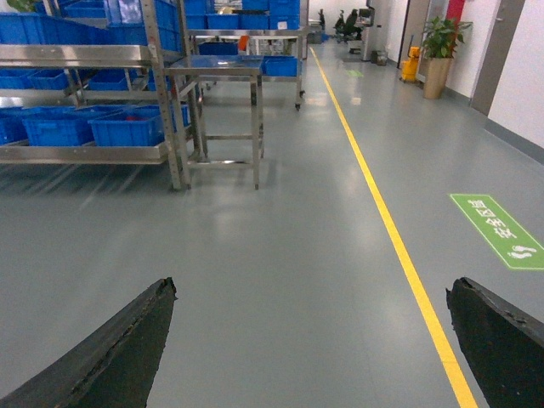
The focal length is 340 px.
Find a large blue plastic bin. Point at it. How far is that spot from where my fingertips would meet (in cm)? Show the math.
Where the fingertips would meet: at (307, 289), depth ≈ 10.1 cm
Large blue plastic bin: at (137, 127), depth ≈ 195.7 cm
Ahead = object depth − fingertip depth = 195.7 − 10.1 = 185.6 cm
Right of the fingertips ≈ -81.3 cm
Down from the fingertips ≈ -51.2 cm
Distance = √(ahead² + right² + down²) = √(185.6² + (-81.3)² + (-51.2)²) = 209.0 cm
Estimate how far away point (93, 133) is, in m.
1.996
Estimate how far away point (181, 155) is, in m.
2.201
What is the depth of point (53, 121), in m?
1.994
